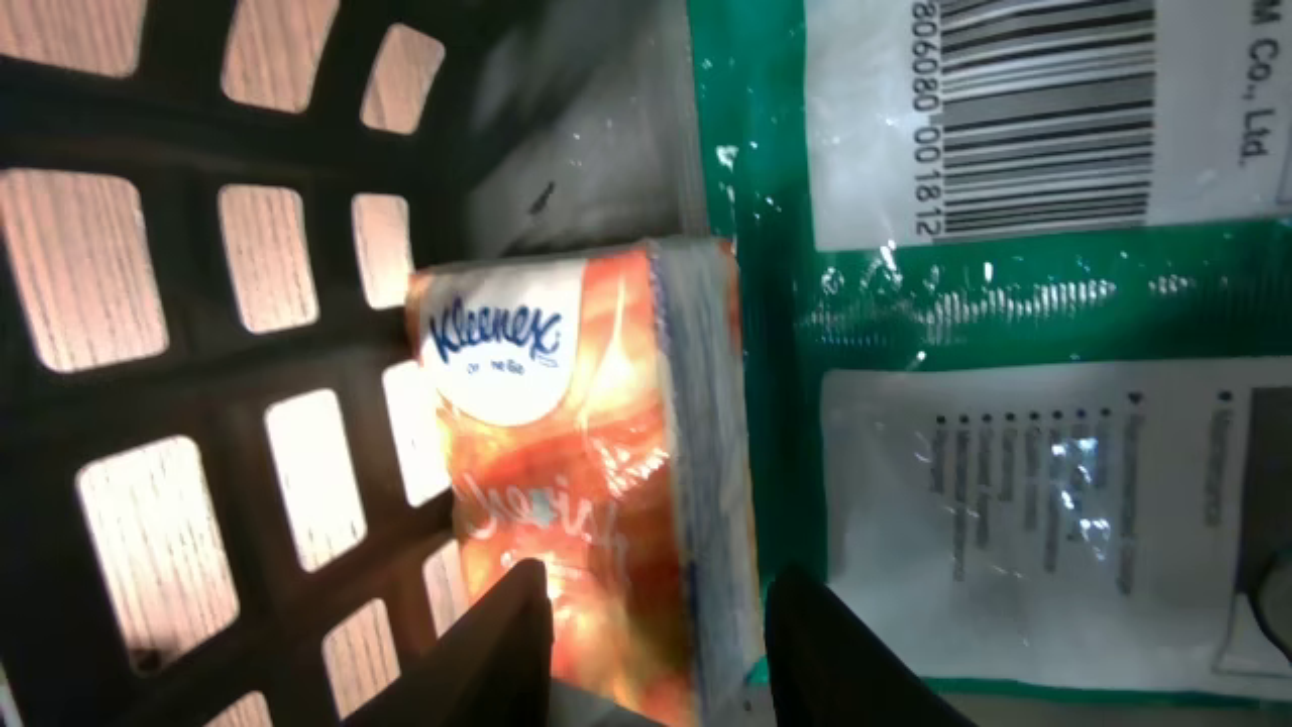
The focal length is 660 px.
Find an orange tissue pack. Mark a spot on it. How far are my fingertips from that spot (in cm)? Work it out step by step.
Where the fingertips would meet: at (643, 596), depth ~ 9.5 cm
Orange tissue pack: at (580, 344), depth ~ 9.1 cm
Forward = object depth - fingertip depth = 9.1 - 9.5 = -0.4 cm
Right of the fingertips ~ -0.9 cm
Down from the fingertips ~ -3.6 cm
Total distance = sqrt(forward**2 + right**2 + down**2) = sqrt((-0.4)**2 + (-0.9)**2 + (-3.6)**2) = 3.7 cm
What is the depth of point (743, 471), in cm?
10.5
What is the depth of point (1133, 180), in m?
0.10
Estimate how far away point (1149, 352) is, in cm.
10.0
